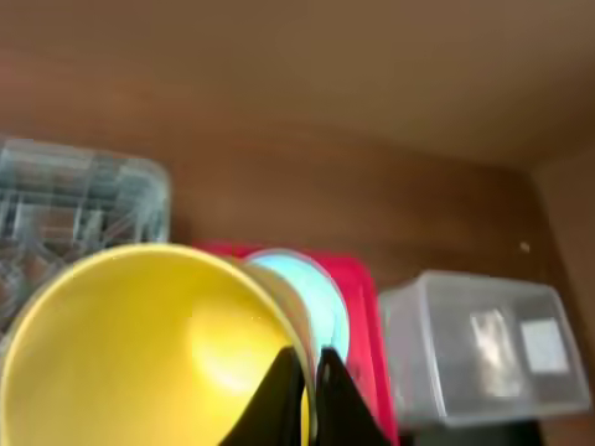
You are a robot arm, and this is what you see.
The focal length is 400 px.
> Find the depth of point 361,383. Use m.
0.52
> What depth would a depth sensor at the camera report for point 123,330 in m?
0.11
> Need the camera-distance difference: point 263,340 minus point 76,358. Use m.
0.03
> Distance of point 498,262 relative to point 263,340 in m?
0.75
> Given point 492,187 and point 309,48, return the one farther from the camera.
point 492,187
